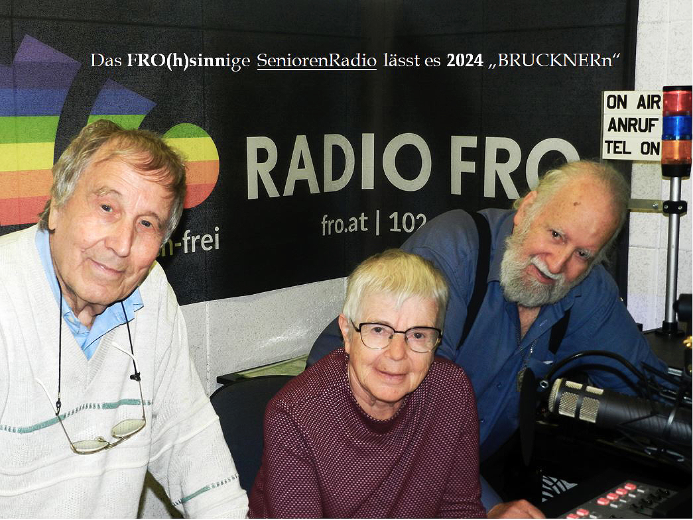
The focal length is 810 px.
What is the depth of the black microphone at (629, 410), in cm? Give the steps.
Edges: (549, 394), (691, 431)
Actual size parallel to the image plane ≈ 25.3 cm
Size in the image = √((691 − 549)² + (431 − 394)²) = 147 px
Distance from the camera = focal length × actual size / size in the image = 810 × 25.3 / 147 = 139.4 cm
